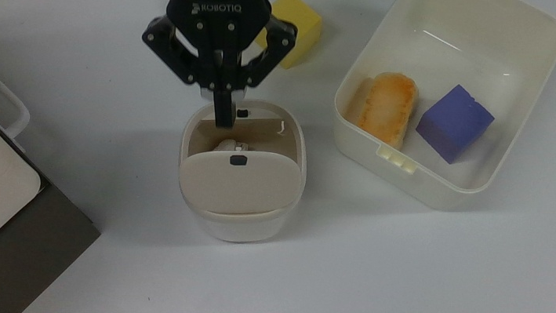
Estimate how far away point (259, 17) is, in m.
0.550
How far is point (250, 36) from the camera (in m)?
0.559
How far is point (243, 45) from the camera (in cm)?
56.3
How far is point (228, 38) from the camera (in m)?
0.553
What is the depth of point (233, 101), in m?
0.595
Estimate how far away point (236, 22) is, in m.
0.549
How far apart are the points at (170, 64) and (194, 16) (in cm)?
5.0
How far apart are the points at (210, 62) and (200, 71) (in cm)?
2.3
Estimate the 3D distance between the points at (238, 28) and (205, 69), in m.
0.052
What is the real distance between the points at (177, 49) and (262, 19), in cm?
8.1
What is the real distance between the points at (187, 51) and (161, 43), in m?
0.030
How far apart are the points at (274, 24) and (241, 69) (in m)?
0.056
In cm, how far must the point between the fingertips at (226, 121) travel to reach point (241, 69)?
5.4
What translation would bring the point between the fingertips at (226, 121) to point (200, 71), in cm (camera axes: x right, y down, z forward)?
-1.9, -4.4, -2.9
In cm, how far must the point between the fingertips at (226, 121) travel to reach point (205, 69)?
6.2
